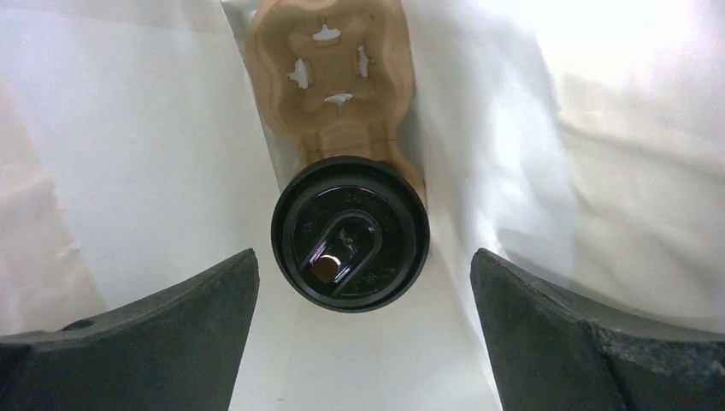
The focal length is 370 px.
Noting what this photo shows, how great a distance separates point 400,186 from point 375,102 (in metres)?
0.093

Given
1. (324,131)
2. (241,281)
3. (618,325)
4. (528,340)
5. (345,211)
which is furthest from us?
(324,131)

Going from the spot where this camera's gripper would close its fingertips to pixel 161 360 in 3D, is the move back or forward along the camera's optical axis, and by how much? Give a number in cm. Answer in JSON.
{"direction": "back", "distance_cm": 7.0}

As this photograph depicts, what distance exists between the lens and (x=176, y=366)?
8.5 centimetres

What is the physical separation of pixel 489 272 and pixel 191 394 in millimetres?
96

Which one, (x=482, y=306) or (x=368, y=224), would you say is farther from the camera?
(x=368, y=224)

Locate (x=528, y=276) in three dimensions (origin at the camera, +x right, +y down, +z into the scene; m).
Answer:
(0.048, 0.019, 0.108)

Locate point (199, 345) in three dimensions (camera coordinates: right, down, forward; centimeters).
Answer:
(-4.4, 3.6, 9.6)

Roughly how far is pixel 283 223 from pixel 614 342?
163 mm

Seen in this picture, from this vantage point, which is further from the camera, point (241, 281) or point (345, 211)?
point (345, 211)

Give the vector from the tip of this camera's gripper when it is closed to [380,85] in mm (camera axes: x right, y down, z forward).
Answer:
(11, -107, 113)

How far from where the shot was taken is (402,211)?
199mm

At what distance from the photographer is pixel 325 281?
20.4 centimetres

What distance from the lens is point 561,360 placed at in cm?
8.0

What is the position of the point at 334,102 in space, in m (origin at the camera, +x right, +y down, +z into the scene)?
(-0.023, -0.078, 0.270)

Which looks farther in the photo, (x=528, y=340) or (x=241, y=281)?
(x=241, y=281)

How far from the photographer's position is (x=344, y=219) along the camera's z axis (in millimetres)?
196

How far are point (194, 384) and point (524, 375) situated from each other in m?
0.086

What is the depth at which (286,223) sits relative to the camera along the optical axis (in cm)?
20.0

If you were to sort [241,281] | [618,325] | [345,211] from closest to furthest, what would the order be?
[618,325] → [241,281] → [345,211]

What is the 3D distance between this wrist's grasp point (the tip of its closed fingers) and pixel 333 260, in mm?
56

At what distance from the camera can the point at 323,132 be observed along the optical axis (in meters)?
0.268

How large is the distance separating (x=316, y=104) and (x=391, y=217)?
0.118 metres

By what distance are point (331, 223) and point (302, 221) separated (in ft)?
0.052

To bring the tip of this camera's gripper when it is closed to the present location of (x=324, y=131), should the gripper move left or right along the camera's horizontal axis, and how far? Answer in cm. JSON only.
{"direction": "left", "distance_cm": 2.9}

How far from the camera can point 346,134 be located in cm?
27.0

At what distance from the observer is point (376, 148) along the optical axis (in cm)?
27.5
